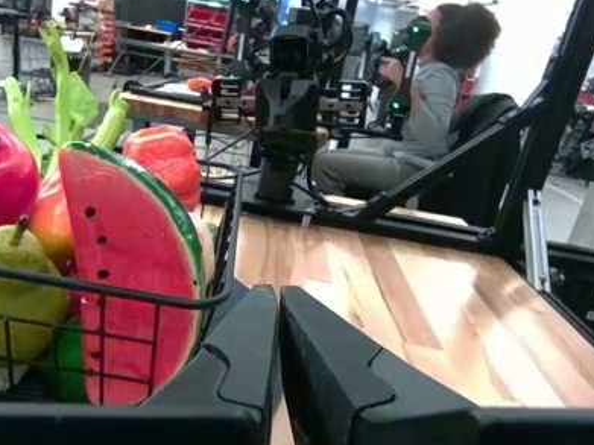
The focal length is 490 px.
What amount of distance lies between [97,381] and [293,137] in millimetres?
514

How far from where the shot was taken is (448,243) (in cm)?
79.4

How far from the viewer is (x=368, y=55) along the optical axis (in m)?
0.663

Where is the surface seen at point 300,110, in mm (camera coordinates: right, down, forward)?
(2, -140, 617)

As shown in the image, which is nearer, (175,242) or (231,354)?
(231,354)

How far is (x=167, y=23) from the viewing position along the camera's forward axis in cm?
478.2

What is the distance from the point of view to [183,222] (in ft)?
0.800

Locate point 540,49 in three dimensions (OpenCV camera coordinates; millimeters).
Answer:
(2303, -1657, 4972)

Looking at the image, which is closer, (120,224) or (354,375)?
(354,375)

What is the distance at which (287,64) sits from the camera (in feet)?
1.991

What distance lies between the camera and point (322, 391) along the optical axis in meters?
0.071

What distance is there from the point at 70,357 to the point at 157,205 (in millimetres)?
121

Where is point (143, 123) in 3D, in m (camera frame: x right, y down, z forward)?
(-0.601, -0.386, 1.866)

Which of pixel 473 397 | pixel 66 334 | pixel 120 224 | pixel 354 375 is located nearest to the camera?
pixel 354 375

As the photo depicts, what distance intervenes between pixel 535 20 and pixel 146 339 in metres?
5.590

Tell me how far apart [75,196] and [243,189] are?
1.793 feet

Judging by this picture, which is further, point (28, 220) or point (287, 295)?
point (28, 220)

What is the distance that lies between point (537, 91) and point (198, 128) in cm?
126.2

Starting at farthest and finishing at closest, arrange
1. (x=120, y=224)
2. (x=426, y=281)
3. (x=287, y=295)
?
(x=426, y=281) → (x=120, y=224) → (x=287, y=295)

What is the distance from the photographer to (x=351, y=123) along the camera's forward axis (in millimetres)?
587

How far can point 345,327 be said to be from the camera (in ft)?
0.275

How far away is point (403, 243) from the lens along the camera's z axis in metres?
0.773

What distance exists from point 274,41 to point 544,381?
46.4cm
